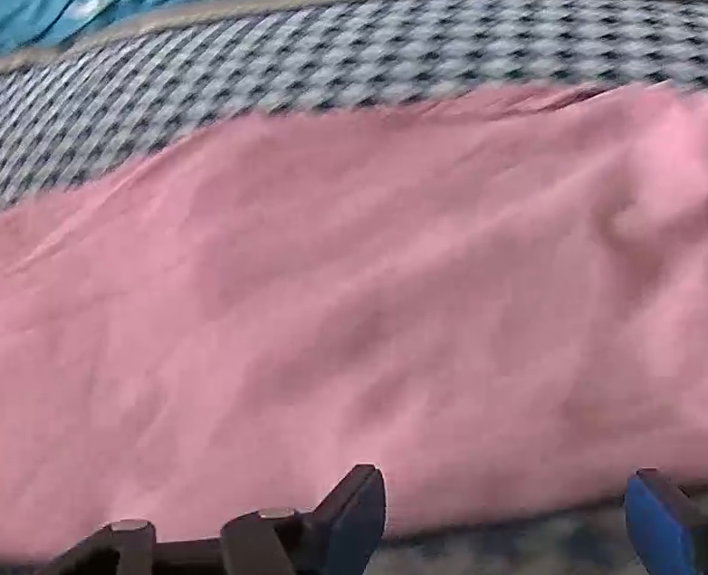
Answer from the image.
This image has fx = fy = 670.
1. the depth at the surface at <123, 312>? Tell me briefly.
From where the picture was taken, the surface at <123, 312> is about 0.275 m away.
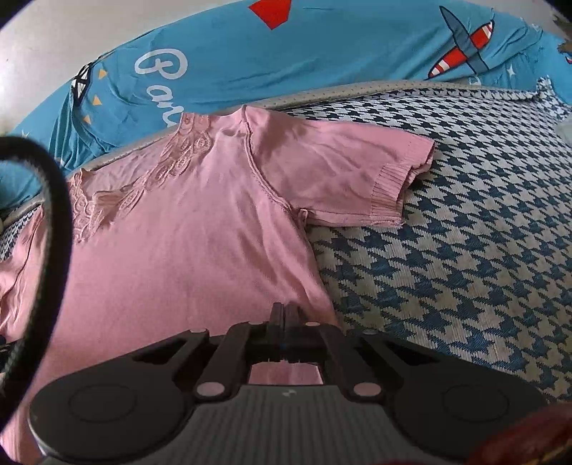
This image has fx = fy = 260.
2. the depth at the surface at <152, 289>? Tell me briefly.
From where the picture was taken, the surface at <152, 289> is about 0.196 m away.
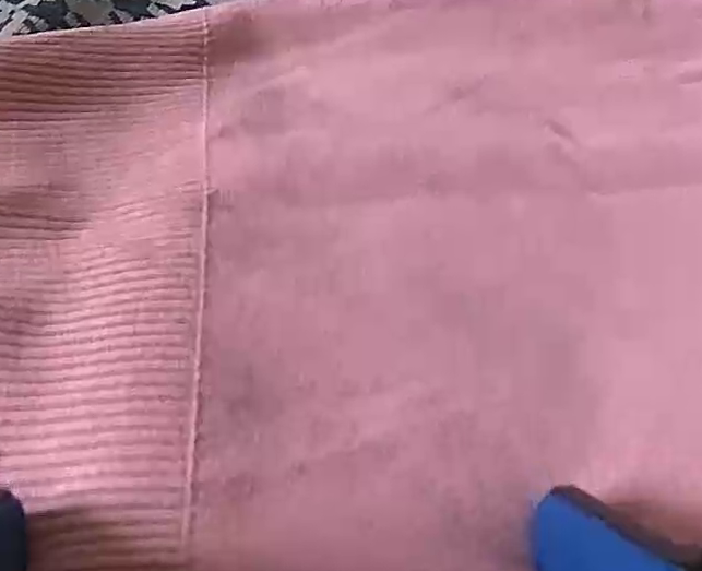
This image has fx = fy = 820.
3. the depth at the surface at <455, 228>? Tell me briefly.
From where the picture was taken, the surface at <455, 228> is about 0.199 m away.
